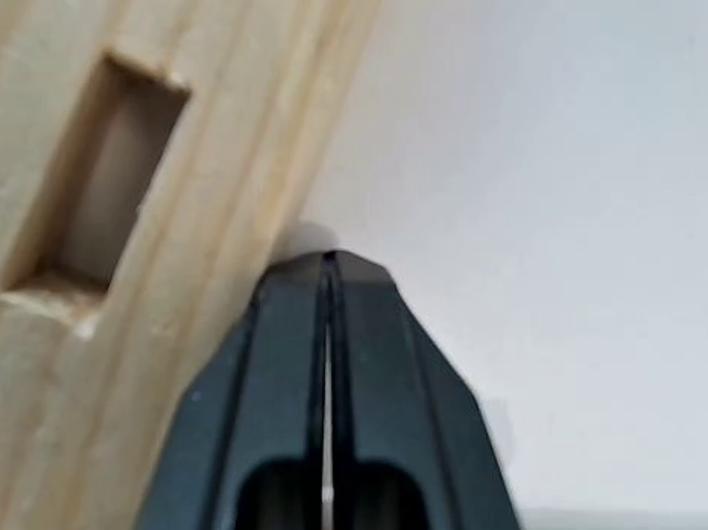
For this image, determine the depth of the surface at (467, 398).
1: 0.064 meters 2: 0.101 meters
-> 1
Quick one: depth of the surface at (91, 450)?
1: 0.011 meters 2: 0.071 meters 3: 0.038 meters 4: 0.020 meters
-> 2
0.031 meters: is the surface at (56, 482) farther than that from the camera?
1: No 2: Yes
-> 2
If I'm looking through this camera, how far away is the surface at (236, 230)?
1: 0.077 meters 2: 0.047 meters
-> 1
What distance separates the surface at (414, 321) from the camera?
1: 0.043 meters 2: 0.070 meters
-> 2
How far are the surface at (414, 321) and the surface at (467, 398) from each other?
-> 0.013 meters
